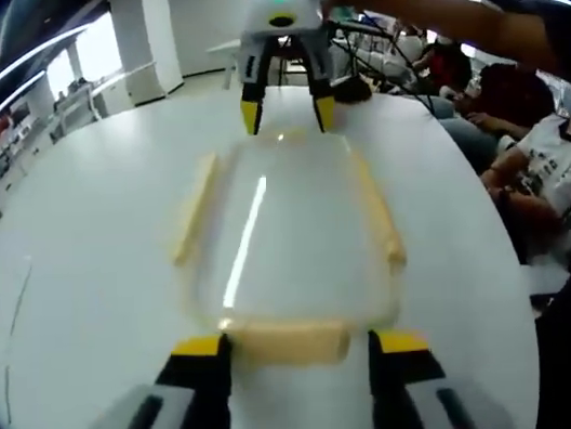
- the spot at x=239, y=375/the spot at x=409, y=126 farther from lens: spot at x=409, y=126
- the spot at x=294, y=156 depth from viewpoint (cm): 23.3
- the spot at x=409, y=330 observed depth (cm): 11.2
- the spot at x=294, y=416 depth estimate (cm): 8.5
